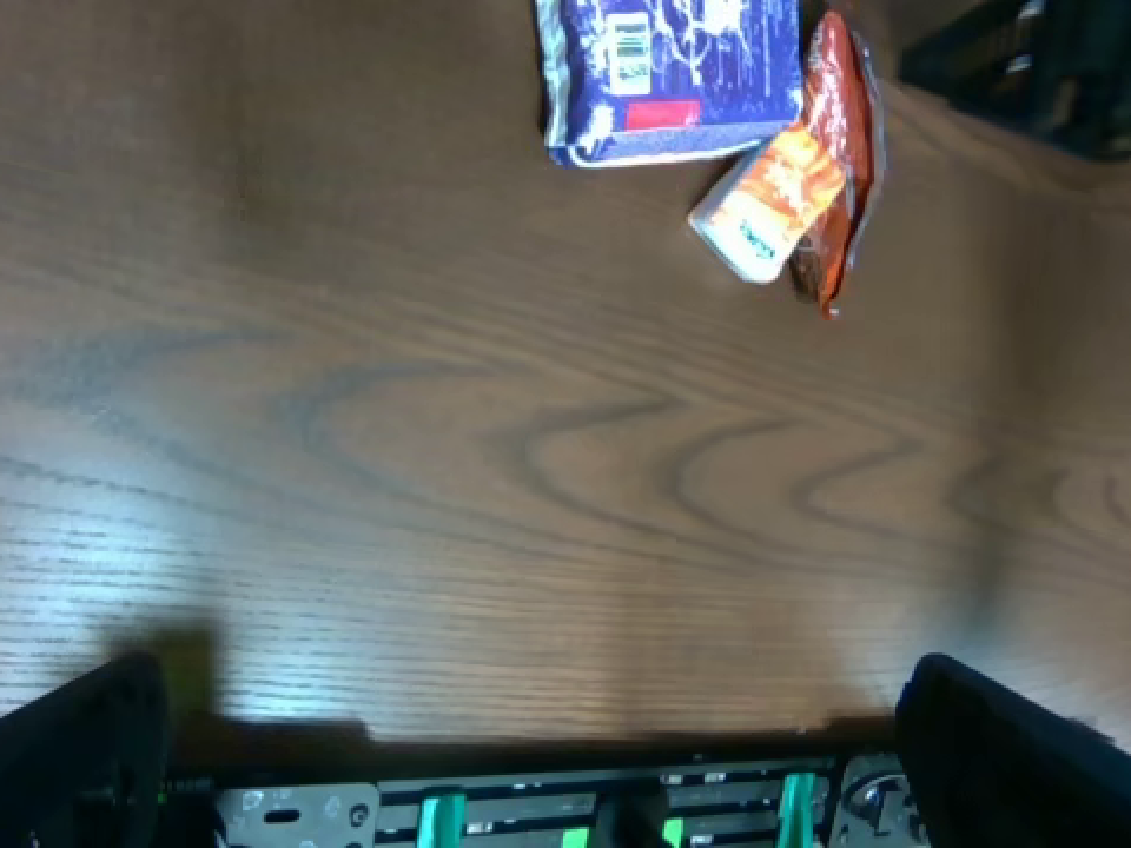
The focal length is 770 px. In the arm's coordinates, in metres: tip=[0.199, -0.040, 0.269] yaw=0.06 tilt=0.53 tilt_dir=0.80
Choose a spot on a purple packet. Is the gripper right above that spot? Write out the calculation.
Purple packet: at (675, 71)
Spot straight below the gripper: (281, 434)
Offset right in the image ≈ 0.168 m
Offset up in the image ≈ 0.168 m
Image right, in the arm's axes = (cos(yaw), sin(yaw)) = (cos(0.06), sin(0.06)) = (0.998, 0.060)
Image up, in the arm's axes = (-sin(yaw), cos(yaw)) = (-0.060, 0.998)
Move = offset right · image right + offset up · image up = 0.168 · (0.998, 0.060) + 0.168 · (-0.060, 0.998) = (0.158, 0.178) m
New position = tip + move = (0.199, -0.040) + (0.158, 0.178) = (0.357, 0.138) m
Distance to move = √(0.158² + 0.178²) = 0.238 m
Lined up (within 0.02 m)? 0.238 ≥ 0.02, so no
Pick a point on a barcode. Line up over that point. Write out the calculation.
Barcode: at (623, 85)
Spot straight below the gripper: (281, 434)
Offset right in the image ≈ 0.143 m
Offset up in the image ≈ 0.158 m
Image right, in the arm's axes = (cos(yaw), sin(yaw)) = (cos(0.06), sin(0.06)) = (0.998, 0.060)
Image up, in the arm's axes = (-sin(yaw), cos(yaw)) = (-0.060, 0.998)
Move = offset right · image right + offset up · image up = 0.143 · (0.998, 0.060) + 0.158 · (-0.060, 0.998) = (0.133, 0.166) m
New position = tip + move = (0.199, -0.040) + (0.133, 0.166) = (0.332, 0.126) m
Distance to move = √(0.133² + 0.166²) = 0.213 m
Already lined up (within 0.02 m)? 0.213 ≥ 0.02, so no
